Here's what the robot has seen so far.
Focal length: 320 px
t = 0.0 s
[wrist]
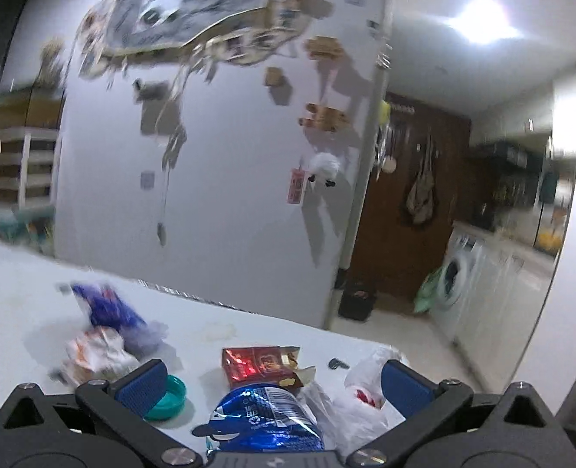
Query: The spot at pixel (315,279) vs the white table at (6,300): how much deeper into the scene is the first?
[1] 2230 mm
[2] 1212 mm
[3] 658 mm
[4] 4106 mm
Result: [3]
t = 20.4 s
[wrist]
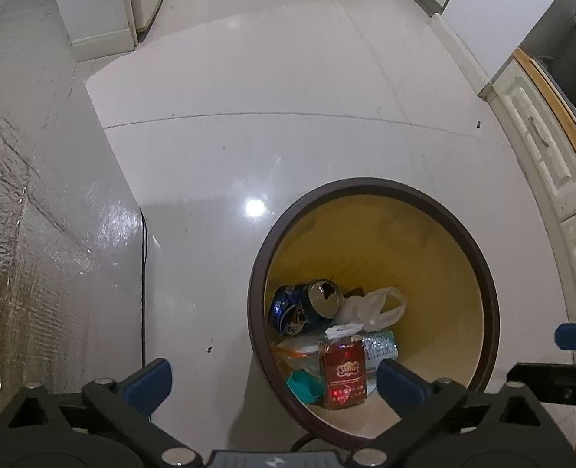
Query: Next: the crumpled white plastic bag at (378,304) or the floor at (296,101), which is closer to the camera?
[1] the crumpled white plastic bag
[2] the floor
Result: [1]
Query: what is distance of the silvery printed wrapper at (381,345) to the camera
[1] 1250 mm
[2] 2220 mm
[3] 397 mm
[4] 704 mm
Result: [3]
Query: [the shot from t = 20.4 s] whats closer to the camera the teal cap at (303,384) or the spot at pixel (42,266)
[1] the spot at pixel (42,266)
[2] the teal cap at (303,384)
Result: [1]
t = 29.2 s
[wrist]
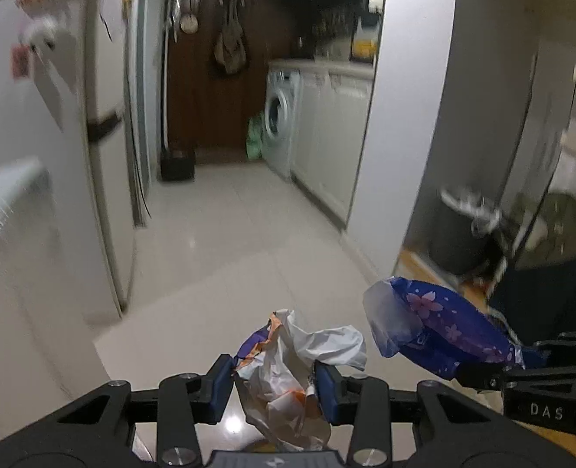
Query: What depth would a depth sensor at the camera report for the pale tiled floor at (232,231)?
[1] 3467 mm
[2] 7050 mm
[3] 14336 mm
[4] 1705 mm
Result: [4]
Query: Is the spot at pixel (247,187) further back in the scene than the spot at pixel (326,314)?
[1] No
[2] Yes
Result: [2]
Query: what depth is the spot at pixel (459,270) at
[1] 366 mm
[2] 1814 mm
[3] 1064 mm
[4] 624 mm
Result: [3]
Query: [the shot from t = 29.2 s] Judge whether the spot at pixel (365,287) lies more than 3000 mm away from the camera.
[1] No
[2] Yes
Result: [1]
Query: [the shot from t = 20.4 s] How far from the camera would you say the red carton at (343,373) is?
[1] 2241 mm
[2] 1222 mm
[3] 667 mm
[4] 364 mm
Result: [4]
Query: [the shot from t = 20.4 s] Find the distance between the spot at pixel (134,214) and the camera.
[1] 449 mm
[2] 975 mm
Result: [1]
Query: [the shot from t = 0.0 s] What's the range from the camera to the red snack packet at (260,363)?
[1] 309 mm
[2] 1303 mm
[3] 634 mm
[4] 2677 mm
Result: [1]
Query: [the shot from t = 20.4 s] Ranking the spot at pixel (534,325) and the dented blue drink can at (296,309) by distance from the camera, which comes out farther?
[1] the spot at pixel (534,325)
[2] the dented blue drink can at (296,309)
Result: [1]
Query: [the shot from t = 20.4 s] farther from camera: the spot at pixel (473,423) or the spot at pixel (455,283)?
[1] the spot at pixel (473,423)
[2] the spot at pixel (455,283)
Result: [2]
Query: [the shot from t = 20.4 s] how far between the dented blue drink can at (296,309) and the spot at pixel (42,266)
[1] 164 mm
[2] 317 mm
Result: [2]
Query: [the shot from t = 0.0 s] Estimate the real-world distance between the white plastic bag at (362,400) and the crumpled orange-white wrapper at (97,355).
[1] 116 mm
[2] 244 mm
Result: [2]
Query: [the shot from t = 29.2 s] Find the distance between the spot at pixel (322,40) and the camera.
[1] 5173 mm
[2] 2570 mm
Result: [2]
